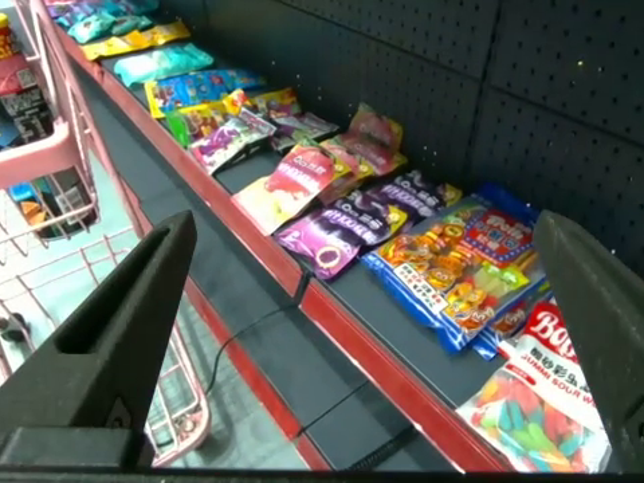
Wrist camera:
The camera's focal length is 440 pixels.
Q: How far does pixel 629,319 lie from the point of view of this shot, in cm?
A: 8.7 cm
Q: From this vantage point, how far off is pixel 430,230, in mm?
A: 567 mm
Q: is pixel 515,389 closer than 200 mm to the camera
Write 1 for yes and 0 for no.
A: 0
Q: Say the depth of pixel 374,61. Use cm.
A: 72.9 cm
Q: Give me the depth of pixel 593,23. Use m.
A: 0.444 m
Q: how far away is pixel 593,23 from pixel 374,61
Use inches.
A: 13.7 in
